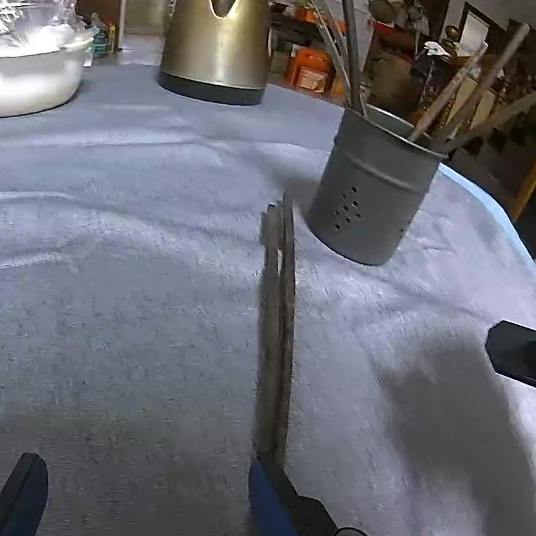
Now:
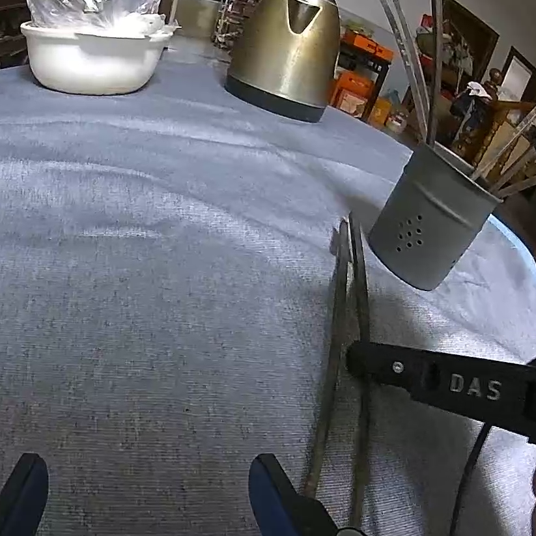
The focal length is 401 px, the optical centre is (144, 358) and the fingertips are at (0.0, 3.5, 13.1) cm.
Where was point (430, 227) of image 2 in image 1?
[368, 198]
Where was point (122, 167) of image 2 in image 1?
[35, 190]
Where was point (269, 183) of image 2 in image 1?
[195, 179]
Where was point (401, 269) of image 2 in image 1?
[345, 247]
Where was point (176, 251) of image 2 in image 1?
[84, 271]
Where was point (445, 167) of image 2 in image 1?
[376, 131]
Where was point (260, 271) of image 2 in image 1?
[176, 277]
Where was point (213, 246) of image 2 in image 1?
[124, 259]
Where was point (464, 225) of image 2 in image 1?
[405, 189]
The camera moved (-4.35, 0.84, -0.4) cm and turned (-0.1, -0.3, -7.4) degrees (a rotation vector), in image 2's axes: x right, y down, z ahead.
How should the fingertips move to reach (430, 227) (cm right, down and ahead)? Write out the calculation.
Same point in image 1: (368, 198)
Lens distortion: too large to triangulate
Depth ≈ 21.6 cm
Right of the camera ≈ 20.0 cm
Down from the camera ≈ -9.1 cm
From the fingertips = (right, down, depth) - fingertips = (20.0, -9.1, 21.6) - (0.0, 3.5, 13.1) = (20.0, -12.6, 8.5) cm
Would the fingertips close on that exact spot? no
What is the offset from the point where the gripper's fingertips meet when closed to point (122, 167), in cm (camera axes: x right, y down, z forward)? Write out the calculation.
Same point in image 1: (35, 190)
Lens distortion: too large to triangulate
Depth ≈ 25.9 cm
Right of the camera ≈ -1.6 cm
Down from the camera ≈ -13.4 cm
From the fingertips = (right, down, depth) - fingertips = (-1.6, -13.4, 25.9) - (0.0, 3.5, 13.1) = (-1.6, -16.9, 12.8) cm
Would the fingertips close on that exact spot? no
